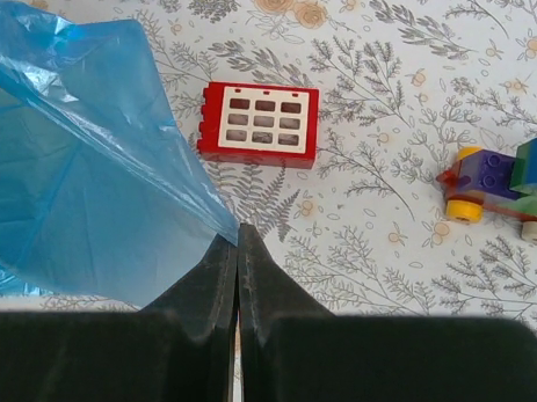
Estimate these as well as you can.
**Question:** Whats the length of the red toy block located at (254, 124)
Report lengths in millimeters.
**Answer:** 97 millimetres

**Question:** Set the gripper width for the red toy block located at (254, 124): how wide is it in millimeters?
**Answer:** 66 millimetres

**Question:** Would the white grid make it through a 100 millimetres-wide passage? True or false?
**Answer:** true

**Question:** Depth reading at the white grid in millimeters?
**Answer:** 382 millimetres

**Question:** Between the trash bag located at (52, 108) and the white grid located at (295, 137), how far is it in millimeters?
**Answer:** 279 millimetres

